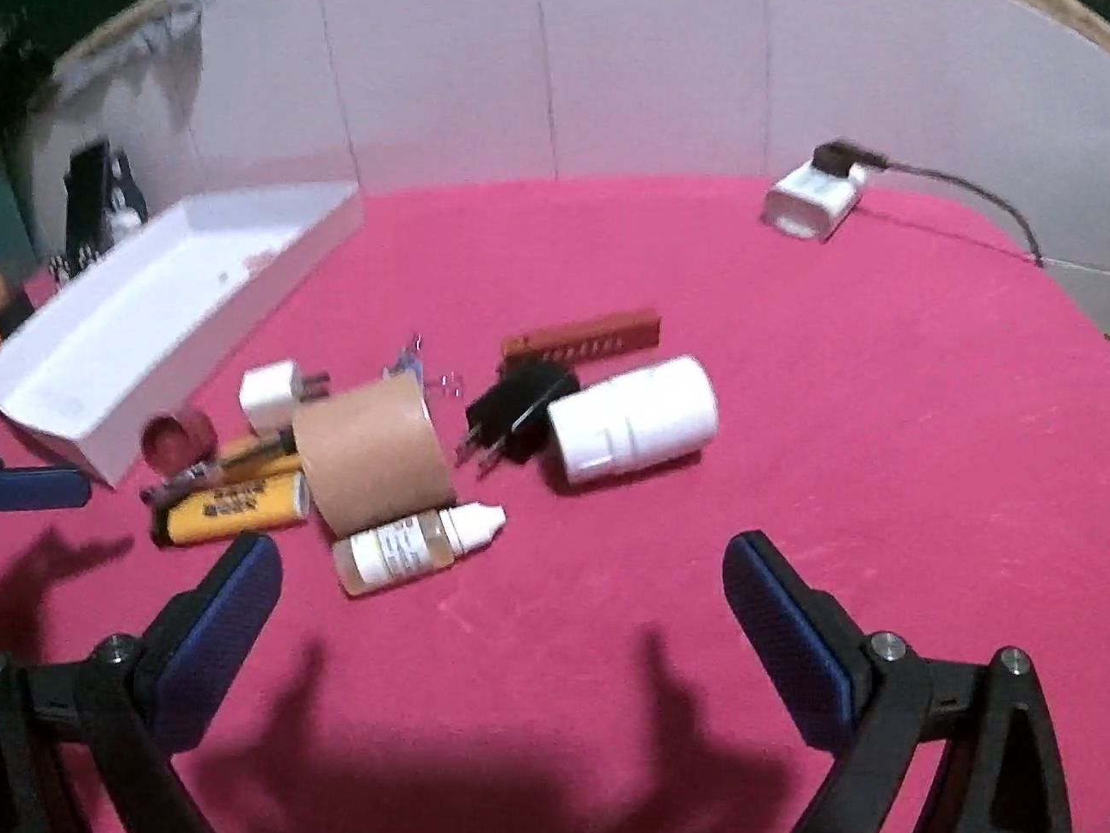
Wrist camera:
Operator: Looking at the picture, what's the actual width of the white bottle at (408, 548)? Give it in centimetres. Leave out the unit.
Robot: 2
Operator: What depth does the camera see the white tray at? Give it in centimetres. Leave out the unit.
Robot: 35
